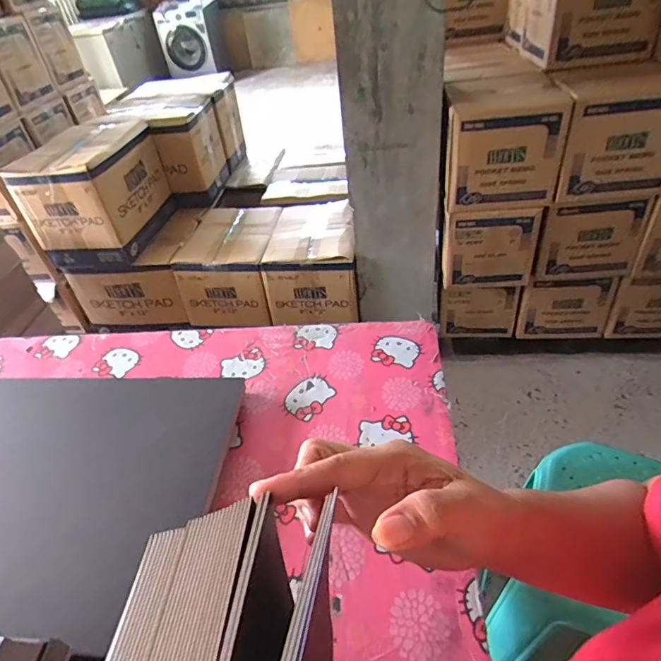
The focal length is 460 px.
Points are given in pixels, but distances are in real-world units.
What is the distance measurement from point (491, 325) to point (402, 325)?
3.481 feet

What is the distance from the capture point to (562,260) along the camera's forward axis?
1543 mm

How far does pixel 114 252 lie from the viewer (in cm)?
171.0

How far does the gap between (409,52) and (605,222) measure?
80.8 cm

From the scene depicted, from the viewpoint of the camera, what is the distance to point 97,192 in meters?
1.562

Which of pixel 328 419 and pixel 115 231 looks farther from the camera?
pixel 115 231

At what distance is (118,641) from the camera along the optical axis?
0.174 meters

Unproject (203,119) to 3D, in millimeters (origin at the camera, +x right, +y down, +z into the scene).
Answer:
(-538, -895, 1964)

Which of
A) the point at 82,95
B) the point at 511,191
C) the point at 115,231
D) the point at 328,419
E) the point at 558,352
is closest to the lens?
the point at 328,419

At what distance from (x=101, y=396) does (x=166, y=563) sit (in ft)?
2.065

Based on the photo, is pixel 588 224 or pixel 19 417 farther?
pixel 588 224

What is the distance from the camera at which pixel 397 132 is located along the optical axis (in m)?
1.325

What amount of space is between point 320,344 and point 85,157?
1190mm

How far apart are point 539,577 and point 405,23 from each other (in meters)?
1.243

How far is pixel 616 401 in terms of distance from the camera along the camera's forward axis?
66.77 inches

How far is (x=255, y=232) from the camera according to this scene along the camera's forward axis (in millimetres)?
1800

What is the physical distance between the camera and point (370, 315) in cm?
175.0

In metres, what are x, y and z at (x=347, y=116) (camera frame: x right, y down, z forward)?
(0.049, -0.607, 1.315)

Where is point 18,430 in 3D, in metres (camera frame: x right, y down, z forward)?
(-0.486, 0.156, 0.722)

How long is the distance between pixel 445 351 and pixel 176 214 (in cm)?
128.4

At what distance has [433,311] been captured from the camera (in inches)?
71.25

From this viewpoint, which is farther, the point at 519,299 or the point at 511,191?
the point at 519,299

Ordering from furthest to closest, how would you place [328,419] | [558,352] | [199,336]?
[558,352] → [199,336] → [328,419]
